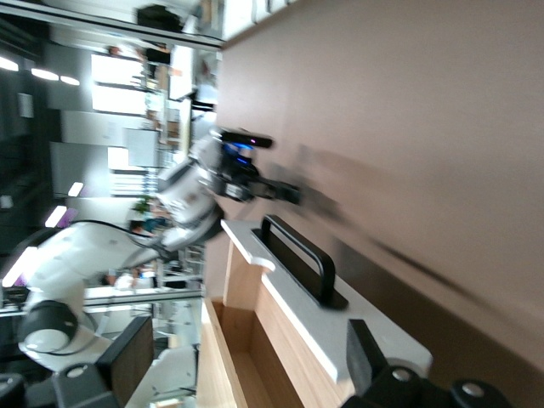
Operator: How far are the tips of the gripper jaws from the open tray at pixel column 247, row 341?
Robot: Looks like 0.409 m.
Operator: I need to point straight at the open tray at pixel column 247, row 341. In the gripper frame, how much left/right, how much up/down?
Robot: It's 0.029 m to the left and 0.205 m down.
